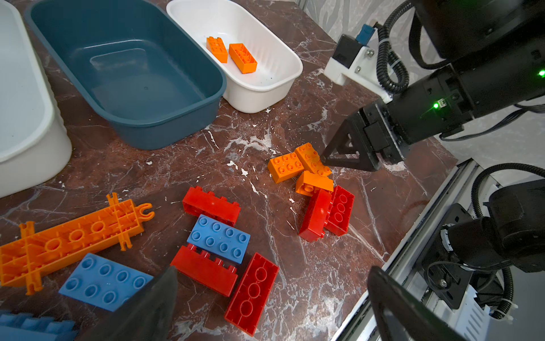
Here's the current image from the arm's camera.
Q1. If a tool sweeps the blue brick seen at (103, 283) rightward in the camera image, does the blue brick seen at (103, 283) get closer to the glossy studded orange brick seen at (284, 166)?
A1. yes

Q2. If this photo were rotated 90 degrees counterclockwise, would the glossy studded orange brick seen at (284, 166) be above or below the blue brick seen at (103, 283)?
A2. above

Q3. If the two were slid sideways, each keeping its distance from the camera, until they overlapped in the picture, which of the glossy studded orange brick seen at (284, 166) or the blue brick seen at (103, 283) would be partly hidden?
A3. the glossy studded orange brick

